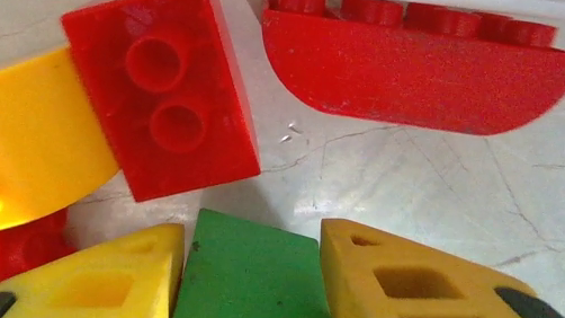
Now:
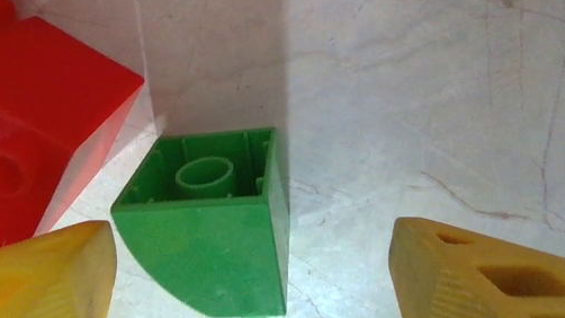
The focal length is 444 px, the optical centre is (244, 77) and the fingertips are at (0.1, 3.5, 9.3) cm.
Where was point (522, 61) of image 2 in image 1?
[456, 153]
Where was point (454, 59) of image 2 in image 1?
[406, 175]
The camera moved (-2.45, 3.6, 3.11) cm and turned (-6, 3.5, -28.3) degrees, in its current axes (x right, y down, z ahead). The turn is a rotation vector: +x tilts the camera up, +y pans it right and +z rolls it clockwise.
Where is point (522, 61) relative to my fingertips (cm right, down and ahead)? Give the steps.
Match in image 1: (456, 153)
Lens distortion: small
Corrected for the turn = (456, 153) rotated by (6, -3.5, 28.3) degrees = (373, 187)
Parallax in x = 373 - 522 = -149 px
Pixels from centre = 373 - 244 = 129 px
Depth = (focal length * move right - pixels from centre * move ahead) / parallax = (444 * (-2.45) - 129 * 3.11) / (-149) = (-1087.8 - 401.19) / (-149) = -1488.99 / (-149) = 10.0 cm
Right of the camera = (x - centre x) * depth / focal length = (522 - 244) * 10.0 / 444 = 6.3 cm
Down from the camera = (y - centre y) * depth / focal length = (61 - 77) * 10.0 / 444 = -0.4 cm
Offset = (right, down, depth) - fingertips = (6.3, -0.4, 10.0) - (0.1, 3.5, 9.3) = (6.2, -3.9, 0.7) cm
Between the fingers? no
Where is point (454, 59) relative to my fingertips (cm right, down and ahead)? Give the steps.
Match in image 1: (406, 175)
Lens distortion: small
Corrected for the turn = (406, 175) rotated by (6, -3.5, 28.3) degrees = (322, 183)
Parallax in x = 322 - 454 = -132 px
Pixels from centre = 322 - 244 = 78 px
Depth = (focal length * move right - pixels from centre * move ahead) / parallax = (444 * (-2.45) - 78 * 3.11) / (-132) = (-1087.8 - 242.58) / (-132) = -1330.38 / (-132) = 10.1 cm
Right of the camera = (x - centre x) * depth / focal length = (454 - 244) * 10.1 / 444 = 4.8 cm
Down from the camera = (y - centre y) * depth / focal length = (59 - 77) * 10.1 / 444 = -0.4 cm
Offset = (right, down, depth) - fingertips = (4.8, -0.4, 10.1) - (0.1, 3.5, 9.3) = (4.7, -3.9, 0.8) cm
Between the fingers? no
